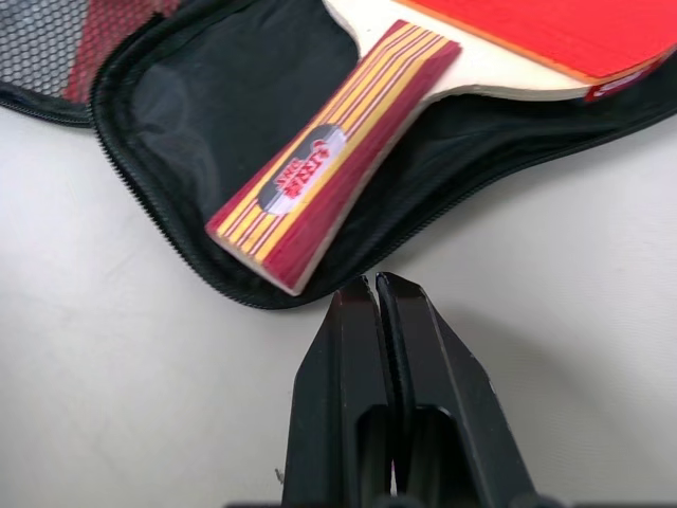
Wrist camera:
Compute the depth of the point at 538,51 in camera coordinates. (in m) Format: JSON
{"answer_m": 0.130}
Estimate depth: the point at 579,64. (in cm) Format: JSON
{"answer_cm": 12.7}
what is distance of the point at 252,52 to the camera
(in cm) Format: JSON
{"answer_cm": 15.7}
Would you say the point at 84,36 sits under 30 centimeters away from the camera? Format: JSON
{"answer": true}
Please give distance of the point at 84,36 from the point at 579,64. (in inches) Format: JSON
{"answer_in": 7.5}
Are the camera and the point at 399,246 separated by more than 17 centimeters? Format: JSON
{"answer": false}
